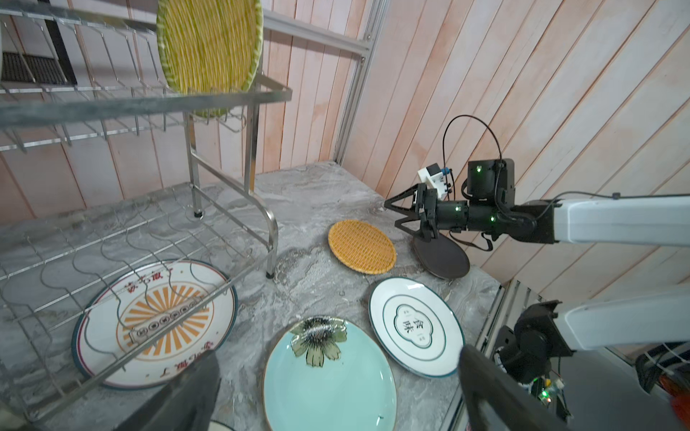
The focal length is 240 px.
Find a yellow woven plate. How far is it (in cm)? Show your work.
Location: (362, 247)
Endpoints: (329, 230), (394, 263)
Apparent span = √((394 - 329)² + (263 - 230)²) = 73 px
True span ≈ 17.6 cm
Distance from the camera = focal length · true span / apparent span = 240 · 17.6 / 73 = 57.9 cm
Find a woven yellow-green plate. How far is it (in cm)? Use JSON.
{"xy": [209, 32], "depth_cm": 30.5}
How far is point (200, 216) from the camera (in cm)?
54.9
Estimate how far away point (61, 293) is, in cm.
36.3
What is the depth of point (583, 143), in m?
0.557
